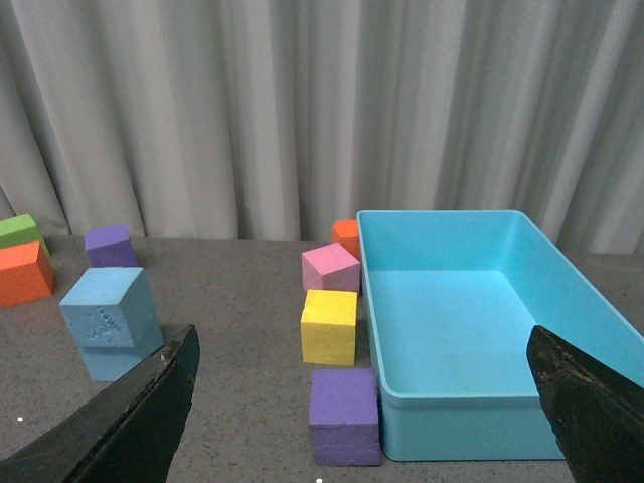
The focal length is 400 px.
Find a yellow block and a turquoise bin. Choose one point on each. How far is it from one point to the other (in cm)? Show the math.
Yellow block: at (327, 324), depth ≈ 42.9 cm
Turquoise bin: at (459, 284), depth ≈ 59.6 cm
Gap in the image plane ≈ 20.0 cm
Depth gap = 59.6 − 42.9 = 16.7 cm
Total distance = √(gap in the image plane² + depth gap²) = √(20.0² + 16.7²) = 26.1 cm
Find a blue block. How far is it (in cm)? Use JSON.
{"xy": [108, 309], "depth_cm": 38.5}
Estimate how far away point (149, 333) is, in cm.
44.7
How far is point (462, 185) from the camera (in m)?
0.715
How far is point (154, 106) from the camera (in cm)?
60.9
